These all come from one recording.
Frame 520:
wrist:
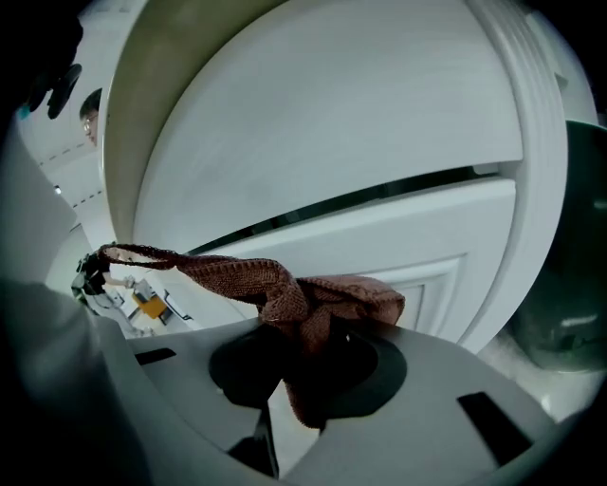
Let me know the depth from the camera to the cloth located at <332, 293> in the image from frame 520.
I'd say 8.8 centimetres.
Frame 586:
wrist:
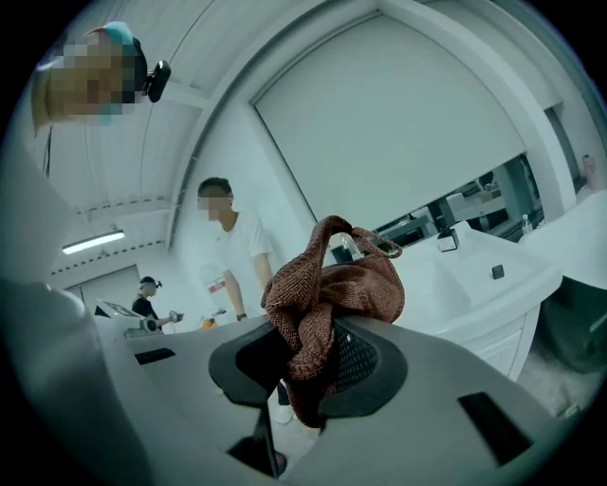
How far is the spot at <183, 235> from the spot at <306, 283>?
I'd say 297.0 centimetres.
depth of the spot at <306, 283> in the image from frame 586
Estimated at 8.7 centimetres.
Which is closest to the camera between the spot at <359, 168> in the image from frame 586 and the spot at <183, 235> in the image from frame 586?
The spot at <359, 168> in the image from frame 586 is closer.
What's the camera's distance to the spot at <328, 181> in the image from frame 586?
Roughly 89.2 centimetres from the viewpoint.
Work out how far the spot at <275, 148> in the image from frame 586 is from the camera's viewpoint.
Depth: 104.4 centimetres.
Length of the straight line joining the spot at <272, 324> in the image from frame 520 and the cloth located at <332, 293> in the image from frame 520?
About 4.2 centimetres, straight-line.
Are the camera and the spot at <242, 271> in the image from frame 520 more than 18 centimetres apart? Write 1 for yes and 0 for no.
0
